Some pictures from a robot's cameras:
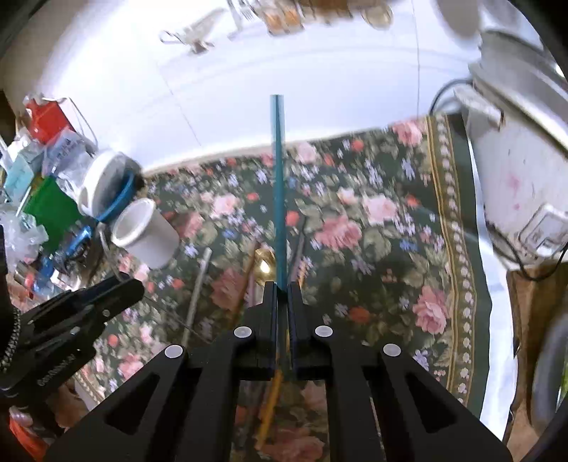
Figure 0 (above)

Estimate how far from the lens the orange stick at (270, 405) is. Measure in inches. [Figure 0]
Depth: 7.2 in.

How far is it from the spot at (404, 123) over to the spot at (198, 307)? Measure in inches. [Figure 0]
~15.6 in

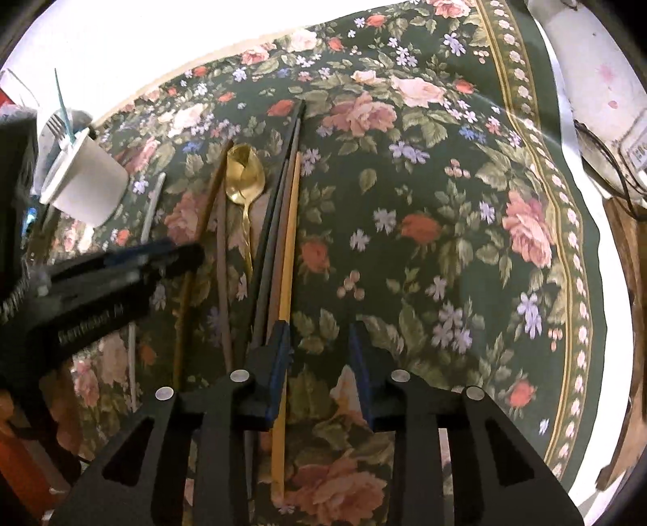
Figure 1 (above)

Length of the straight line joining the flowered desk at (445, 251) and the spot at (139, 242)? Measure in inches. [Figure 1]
About 9.5 in, straight-line.

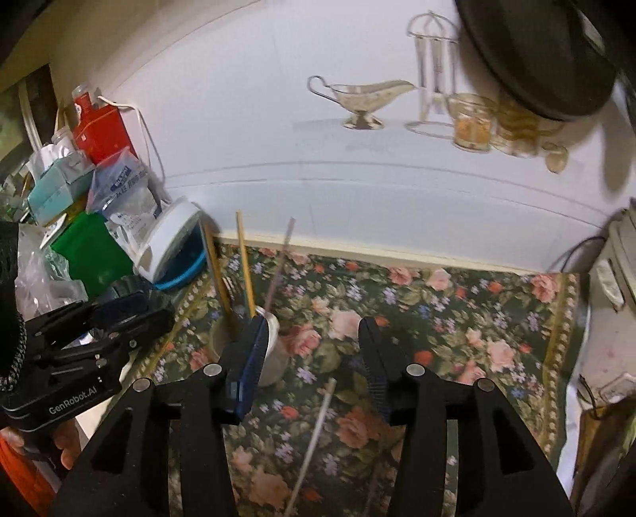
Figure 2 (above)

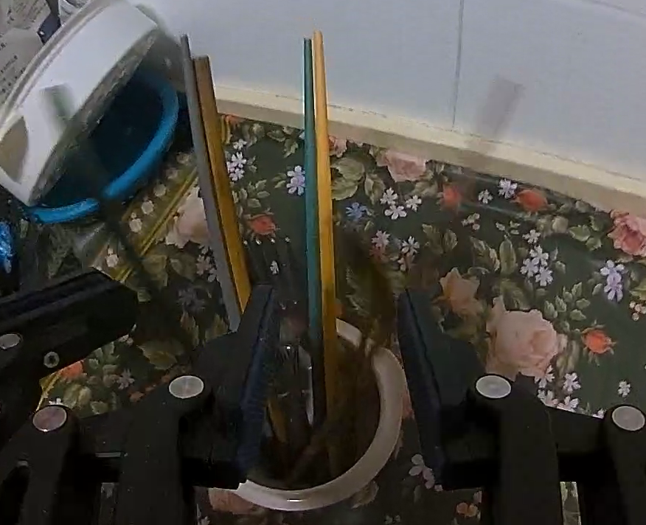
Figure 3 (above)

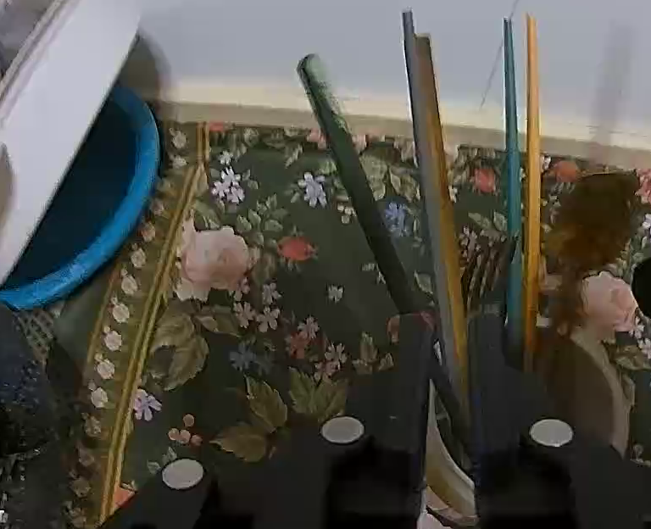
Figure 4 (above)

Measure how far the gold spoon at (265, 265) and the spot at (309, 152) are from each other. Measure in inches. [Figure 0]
Straight line: 9.0 in.

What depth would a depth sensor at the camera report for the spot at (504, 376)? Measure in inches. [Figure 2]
9.8 in or so.

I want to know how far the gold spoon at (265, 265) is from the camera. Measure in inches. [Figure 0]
10.8 in.

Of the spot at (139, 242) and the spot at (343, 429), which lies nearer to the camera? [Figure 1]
The spot at (343, 429) is nearer.

